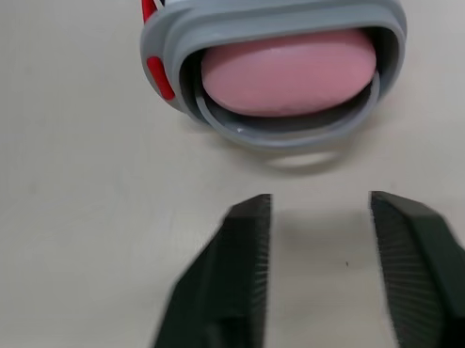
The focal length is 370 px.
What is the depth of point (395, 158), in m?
0.123
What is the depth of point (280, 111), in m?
0.099
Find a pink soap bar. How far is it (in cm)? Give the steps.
Location: (302, 74)
Opposite edges: (204, 87), (375, 64)
Span in pixels = sqrt((375 - 204)^2 + (87 - 64)^2) = 173 px
True span ≈ 4.6 cm
Depth = focal length * true span / span in pixels = 370 * 4.6 / 173 = 9.8 cm
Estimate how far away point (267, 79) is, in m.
0.093
